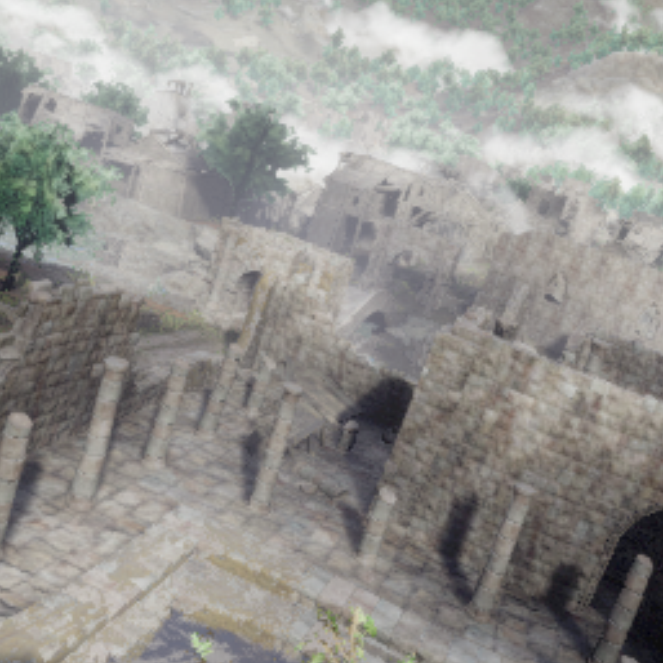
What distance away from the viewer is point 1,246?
204ft

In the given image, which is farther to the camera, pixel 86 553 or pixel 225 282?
pixel 225 282

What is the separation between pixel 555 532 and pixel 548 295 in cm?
5577

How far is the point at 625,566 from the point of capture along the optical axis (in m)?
28.3

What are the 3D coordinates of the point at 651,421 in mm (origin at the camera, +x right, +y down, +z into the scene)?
(9241, 2611, 22993)

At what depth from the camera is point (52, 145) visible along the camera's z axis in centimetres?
4237

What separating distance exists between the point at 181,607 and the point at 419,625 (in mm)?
5793

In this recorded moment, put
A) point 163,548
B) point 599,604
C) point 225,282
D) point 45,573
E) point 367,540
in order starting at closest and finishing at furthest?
1. point 45,573
2. point 163,548
3. point 367,540
4. point 599,604
5. point 225,282

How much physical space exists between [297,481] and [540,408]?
331 inches

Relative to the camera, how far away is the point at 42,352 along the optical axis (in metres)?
22.5

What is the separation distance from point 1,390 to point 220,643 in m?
8.33

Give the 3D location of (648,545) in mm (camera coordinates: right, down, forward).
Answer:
(12065, 8112, 30300)

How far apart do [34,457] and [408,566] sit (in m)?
10.9

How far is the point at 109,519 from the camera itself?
21.8 meters

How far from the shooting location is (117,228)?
8046cm

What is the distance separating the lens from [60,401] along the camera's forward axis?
79.2 ft

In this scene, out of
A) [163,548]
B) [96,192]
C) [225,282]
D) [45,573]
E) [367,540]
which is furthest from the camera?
[225,282]

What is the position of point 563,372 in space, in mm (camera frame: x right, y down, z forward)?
(6857, 1226, 23630)

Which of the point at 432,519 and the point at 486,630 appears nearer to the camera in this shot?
the point at 486,630

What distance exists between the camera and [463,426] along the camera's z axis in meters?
24.8

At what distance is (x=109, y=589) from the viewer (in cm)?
1858

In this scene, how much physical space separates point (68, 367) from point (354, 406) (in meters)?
14.3

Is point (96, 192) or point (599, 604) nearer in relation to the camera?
point (599, 604)
